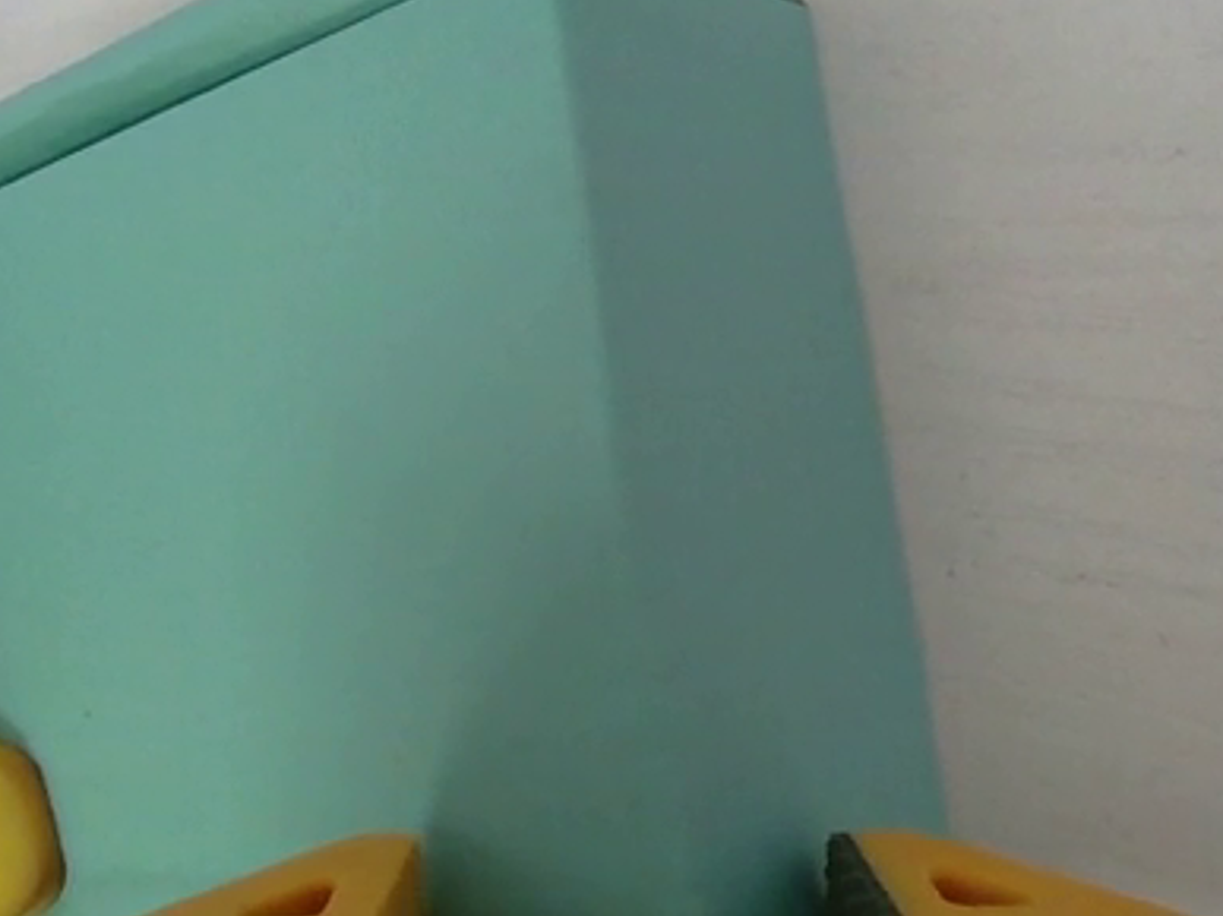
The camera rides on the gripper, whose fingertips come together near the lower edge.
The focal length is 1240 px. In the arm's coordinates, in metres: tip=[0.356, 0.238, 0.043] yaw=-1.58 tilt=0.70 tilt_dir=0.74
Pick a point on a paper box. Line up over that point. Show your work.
Paper box: pixel (260, 500)
Spot straight below the gripper: (655, 903)
Error right in the image ≈ -0.024 m
Error up in the image ≈ 0.031 m
Image right, in the arm's axes = (cos(yaw), sin(yaw)) = (cos(-1.58), sin(-1.58)) = (-0.009, -1.000)
Image up, in the arm's axes = (-sin(yaw), cos(yaw)) = (1.000, -0.009)
Move = error right · image right + error up · image up = -0.024 · (-0.009, -1.000) + 0.031 · (1.000, -0.009) = (0.031, 0.024) m
New position = tip + move = (0.356, 0.238) + (0.031, 0.024) = (0.387, 0.262) m
Length of the move = √(0.031² + 0.024²) = 0.039 m
Lined up before the move (within 0.02 m)? 0.039 ≥ 0.02, so no
